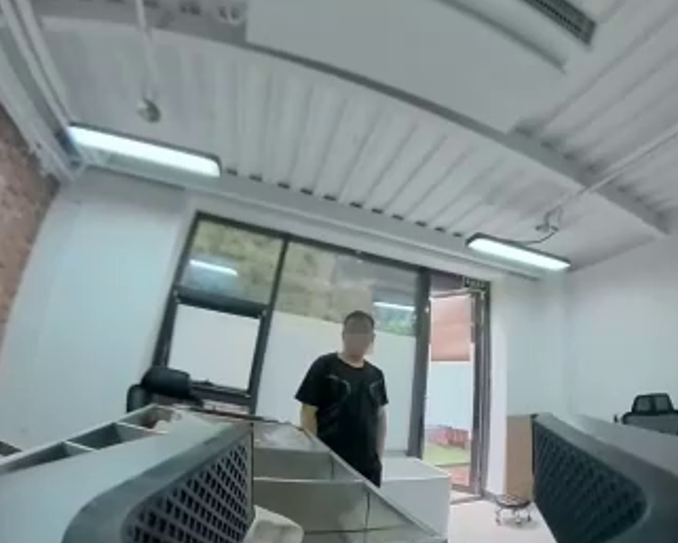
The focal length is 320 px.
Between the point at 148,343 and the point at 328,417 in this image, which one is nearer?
the point at 328,417

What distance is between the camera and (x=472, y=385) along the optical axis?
148.15 inches

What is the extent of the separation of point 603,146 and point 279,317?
332.3 centimetres

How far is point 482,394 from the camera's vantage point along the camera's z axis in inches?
145.28

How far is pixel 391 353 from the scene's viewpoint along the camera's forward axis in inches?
139.50

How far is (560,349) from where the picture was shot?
3463mm

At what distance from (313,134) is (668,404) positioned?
147.82 inches

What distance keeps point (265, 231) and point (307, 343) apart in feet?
4.20

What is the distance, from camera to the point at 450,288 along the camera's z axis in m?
3.91

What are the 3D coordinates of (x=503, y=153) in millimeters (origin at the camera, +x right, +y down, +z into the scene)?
(1105, -822, 1901)

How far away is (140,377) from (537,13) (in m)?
3.71

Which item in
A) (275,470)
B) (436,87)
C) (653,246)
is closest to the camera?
(275,470)

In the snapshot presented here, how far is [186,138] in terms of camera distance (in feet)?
8.62

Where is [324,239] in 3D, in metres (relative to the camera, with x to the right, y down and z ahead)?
(-0.167, -0.350, 3.548)

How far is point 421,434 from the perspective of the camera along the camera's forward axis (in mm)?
3377

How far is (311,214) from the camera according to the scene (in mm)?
3204

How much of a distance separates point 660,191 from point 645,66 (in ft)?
5.10

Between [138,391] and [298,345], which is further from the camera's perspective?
[298,345]

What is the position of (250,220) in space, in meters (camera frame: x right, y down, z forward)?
(-0.949, -0.532, 3.396)

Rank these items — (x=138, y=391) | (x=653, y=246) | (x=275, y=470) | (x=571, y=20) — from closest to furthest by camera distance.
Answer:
(x=275, y=470), (x=571, y=20), (x=138, y=391), (x=653, y=246)

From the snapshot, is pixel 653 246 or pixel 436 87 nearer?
pixel 436 87

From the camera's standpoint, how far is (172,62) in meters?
1.85

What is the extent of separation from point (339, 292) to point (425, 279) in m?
1.09
